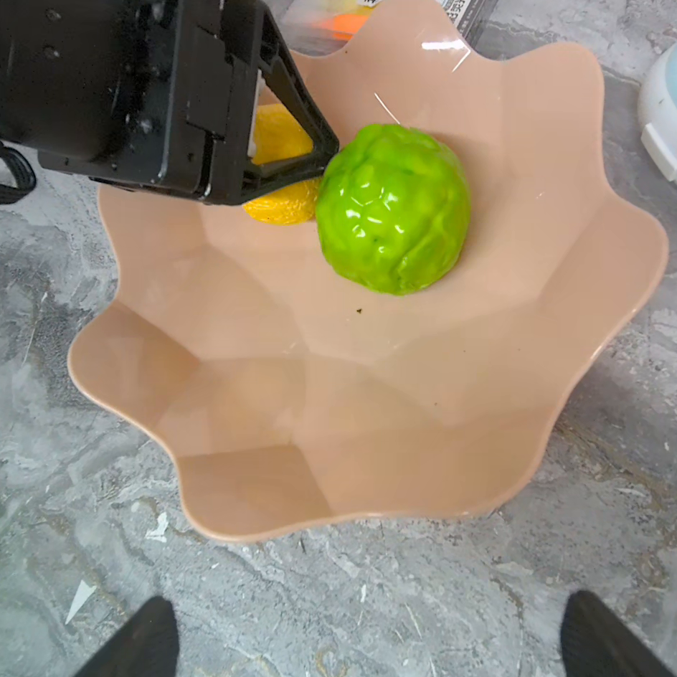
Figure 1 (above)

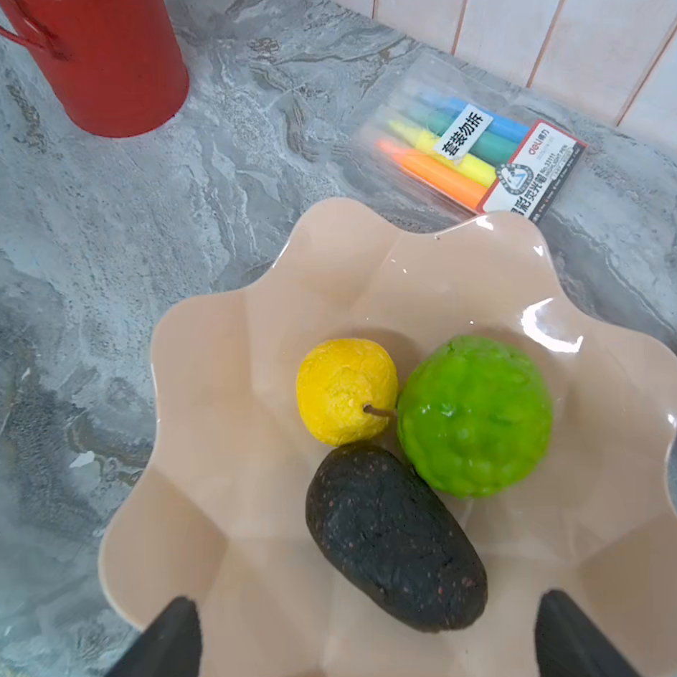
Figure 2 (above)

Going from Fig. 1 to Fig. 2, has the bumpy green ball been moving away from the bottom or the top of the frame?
the top
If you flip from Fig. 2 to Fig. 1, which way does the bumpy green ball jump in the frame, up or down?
up
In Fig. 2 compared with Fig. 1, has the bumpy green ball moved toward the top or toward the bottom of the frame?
toward the bottom
